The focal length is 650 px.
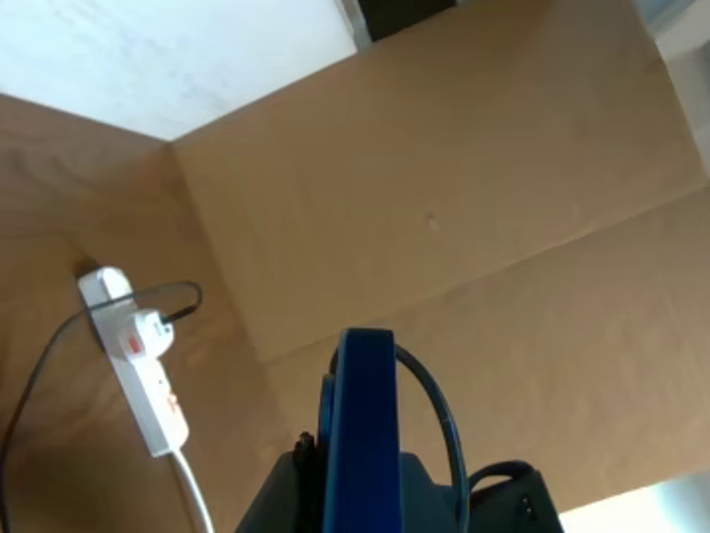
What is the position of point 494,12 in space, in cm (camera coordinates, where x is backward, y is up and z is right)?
(-97.3, 38.5, 21.1)

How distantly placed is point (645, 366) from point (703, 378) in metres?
0.08

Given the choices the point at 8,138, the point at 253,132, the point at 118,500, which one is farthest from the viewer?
the point at 253,132

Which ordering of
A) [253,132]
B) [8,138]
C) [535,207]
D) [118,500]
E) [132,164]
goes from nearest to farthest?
[118,500] → [8,138] → [132,164] → [535,207] → [253,132]

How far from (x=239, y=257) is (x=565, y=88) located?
0.58m

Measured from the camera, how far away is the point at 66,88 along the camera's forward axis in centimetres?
71.9

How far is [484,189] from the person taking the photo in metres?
1.00

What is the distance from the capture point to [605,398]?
999 millimetres

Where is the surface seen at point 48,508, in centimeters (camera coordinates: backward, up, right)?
(-51.0, -19.1, -24.2)

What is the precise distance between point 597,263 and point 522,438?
29.8 centimetres

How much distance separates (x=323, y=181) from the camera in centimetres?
104.3

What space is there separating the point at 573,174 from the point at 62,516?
2.637 ft

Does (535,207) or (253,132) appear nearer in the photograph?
(535,207)

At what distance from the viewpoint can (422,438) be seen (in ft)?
3.35

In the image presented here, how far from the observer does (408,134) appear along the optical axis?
3.322 feet

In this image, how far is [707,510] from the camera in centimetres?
325.3

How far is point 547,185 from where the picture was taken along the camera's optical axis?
985mm

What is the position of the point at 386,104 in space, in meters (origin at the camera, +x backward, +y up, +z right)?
(-1.014, 0.255, 0.050)

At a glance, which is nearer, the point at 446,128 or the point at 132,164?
the point at 132,164

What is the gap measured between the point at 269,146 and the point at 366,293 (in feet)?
0.94

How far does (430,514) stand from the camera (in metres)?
0.07

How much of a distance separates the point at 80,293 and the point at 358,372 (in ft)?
2.14

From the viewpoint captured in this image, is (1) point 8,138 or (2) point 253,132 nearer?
(1) point 8,138
